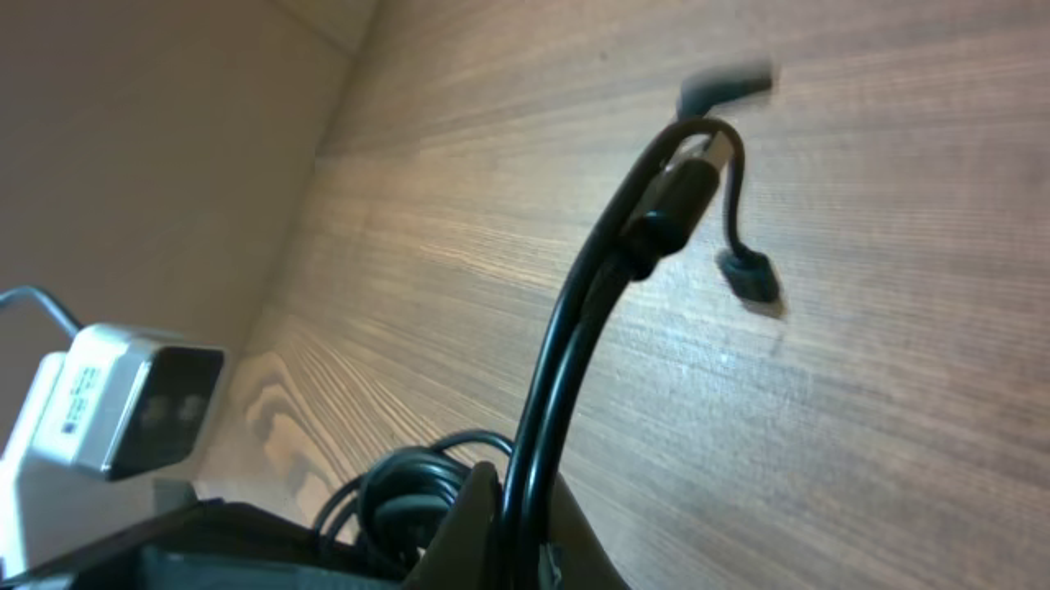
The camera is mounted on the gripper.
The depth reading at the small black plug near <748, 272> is 10.1 inches.
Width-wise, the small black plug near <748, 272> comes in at 0.9 inches.
